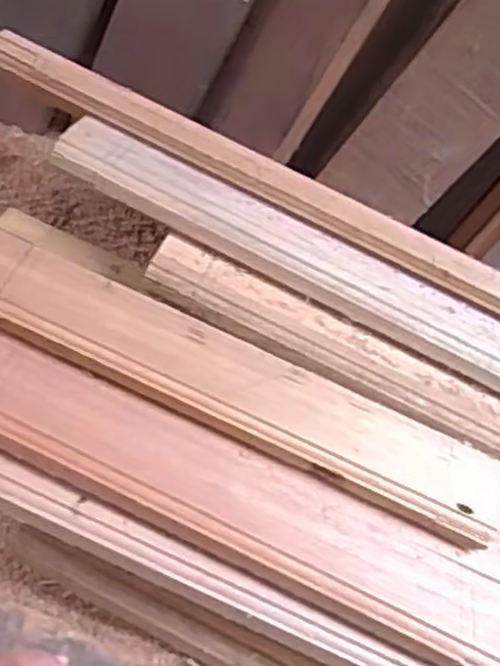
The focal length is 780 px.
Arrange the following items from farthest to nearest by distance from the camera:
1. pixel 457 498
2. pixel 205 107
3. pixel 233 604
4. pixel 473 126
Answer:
pixel 205 107, pixel 473 126, pixel 457 498, pixel 233 604

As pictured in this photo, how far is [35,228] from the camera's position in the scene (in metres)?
0.784

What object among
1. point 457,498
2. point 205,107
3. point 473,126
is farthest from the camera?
point 205,107

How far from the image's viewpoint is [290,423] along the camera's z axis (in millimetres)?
648

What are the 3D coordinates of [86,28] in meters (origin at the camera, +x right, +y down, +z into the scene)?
(-0.182, -0.338, 0.838)

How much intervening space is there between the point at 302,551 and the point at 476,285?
0.317 metres

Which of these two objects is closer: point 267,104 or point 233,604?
point 233,604

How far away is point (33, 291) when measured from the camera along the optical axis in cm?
64.7

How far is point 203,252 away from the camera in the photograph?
2.423ft

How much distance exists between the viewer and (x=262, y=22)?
29.67 inches

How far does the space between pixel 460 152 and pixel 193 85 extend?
0.284 meters

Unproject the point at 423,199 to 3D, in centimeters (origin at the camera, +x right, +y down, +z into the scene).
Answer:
(17.2, -13.5, 79.2)

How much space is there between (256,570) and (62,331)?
0.247m

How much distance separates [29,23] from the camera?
0.851 meters

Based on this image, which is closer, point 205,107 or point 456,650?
point 456,650

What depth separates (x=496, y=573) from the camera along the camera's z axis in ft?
2.220

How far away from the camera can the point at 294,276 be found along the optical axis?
2.424 feet

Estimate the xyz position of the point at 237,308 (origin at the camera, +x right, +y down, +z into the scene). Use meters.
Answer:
(-0.013, -0.023, 0.711)

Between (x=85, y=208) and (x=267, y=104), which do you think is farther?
(x=85, y=208)

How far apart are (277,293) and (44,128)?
42.9 cm

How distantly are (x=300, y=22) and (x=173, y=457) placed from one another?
0.423 metres

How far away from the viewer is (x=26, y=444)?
1.857ft

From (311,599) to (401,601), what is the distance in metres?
0.067
